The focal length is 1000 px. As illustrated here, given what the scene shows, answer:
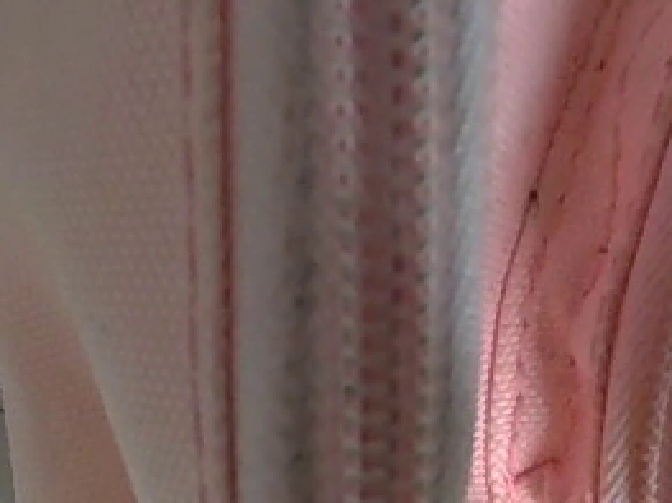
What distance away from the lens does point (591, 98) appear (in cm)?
9.5

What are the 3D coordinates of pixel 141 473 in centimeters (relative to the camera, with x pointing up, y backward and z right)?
(-1.6, -7.0, -1.4)

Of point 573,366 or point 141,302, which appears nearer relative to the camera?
point 141,302

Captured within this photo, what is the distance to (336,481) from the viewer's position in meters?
0.06

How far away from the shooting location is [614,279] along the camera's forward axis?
94 mm

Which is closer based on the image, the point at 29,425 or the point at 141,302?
the point at 141,302

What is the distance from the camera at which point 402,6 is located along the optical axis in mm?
58

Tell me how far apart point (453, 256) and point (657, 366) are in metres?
0.04

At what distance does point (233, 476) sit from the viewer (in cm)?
6.3

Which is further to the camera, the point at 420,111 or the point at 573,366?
the point at 573,366

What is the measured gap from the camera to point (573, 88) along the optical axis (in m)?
0.10

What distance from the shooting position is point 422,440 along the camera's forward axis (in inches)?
2.40

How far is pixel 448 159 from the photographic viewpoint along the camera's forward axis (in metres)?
0.06

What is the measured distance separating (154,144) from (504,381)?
0.05 m

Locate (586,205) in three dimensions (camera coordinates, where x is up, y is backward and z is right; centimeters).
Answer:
(0.4, -9.5, 2.3)

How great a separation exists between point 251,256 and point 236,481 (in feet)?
0.05

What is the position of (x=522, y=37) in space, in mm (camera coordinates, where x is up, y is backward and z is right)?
(18, -90, 16)

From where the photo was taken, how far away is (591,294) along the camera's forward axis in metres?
0.10
